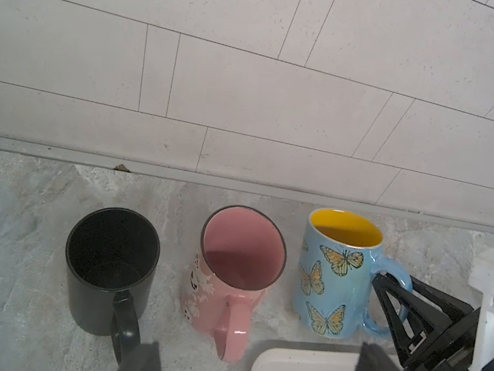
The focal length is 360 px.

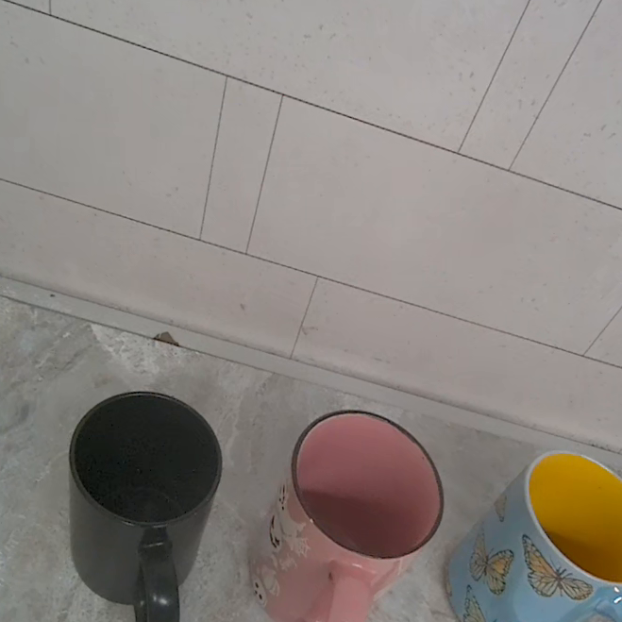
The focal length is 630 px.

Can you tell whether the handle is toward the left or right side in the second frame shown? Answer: left
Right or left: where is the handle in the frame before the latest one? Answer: left
